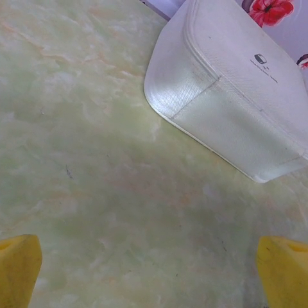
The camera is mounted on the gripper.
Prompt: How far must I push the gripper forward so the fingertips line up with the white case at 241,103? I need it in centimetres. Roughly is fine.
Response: 20 cm

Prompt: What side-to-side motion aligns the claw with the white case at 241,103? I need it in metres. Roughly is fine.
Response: 0.10 m to the right

